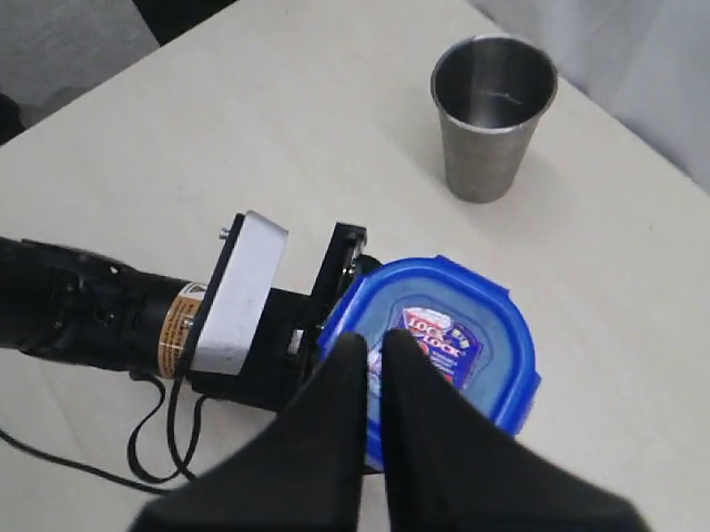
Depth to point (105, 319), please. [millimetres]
Somewhere near 272 millimetres.
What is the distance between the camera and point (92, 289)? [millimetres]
Looks like 272 millimetres.
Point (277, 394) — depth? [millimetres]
Its depth is about 269 millimetres.
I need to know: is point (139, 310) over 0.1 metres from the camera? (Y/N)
Y
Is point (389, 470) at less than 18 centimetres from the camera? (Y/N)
Y
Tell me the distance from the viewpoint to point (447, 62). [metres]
Roughly 0.396 metres.
